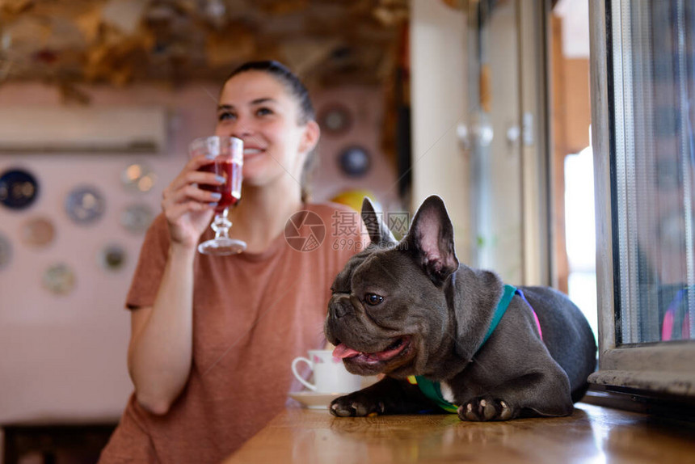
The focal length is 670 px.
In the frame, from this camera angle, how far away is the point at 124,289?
485cm

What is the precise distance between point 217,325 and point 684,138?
0.80 m

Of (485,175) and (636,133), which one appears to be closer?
(636,133)

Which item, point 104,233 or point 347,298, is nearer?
point 347,298

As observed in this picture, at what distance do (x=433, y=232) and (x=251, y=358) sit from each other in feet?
1.85

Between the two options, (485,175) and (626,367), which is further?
(485,175)

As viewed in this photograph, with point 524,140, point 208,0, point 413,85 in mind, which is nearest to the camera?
point 524,140

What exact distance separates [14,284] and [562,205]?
4369mm

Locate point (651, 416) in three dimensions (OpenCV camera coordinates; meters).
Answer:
(0.34, 0.21, 0.76)

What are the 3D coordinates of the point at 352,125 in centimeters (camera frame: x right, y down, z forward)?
(4, -76, 479)

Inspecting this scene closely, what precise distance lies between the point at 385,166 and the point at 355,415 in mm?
4115

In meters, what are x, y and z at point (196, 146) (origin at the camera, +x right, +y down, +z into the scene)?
(-0.23, -0.13, 1.04)

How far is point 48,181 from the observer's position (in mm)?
4879

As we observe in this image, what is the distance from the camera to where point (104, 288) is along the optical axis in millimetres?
4832

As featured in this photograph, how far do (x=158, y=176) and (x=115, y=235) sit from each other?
0.53 meters

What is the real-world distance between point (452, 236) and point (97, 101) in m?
4.63

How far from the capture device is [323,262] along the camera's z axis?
2.54ft

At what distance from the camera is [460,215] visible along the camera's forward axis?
45.7 inches

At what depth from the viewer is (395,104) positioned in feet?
10.3

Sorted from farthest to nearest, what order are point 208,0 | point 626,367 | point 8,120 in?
point 8,120
point 208,0
point 626,367

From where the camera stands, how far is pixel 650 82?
79 cm

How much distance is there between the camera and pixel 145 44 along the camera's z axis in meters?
3.84

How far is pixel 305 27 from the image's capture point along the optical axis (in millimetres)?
3994
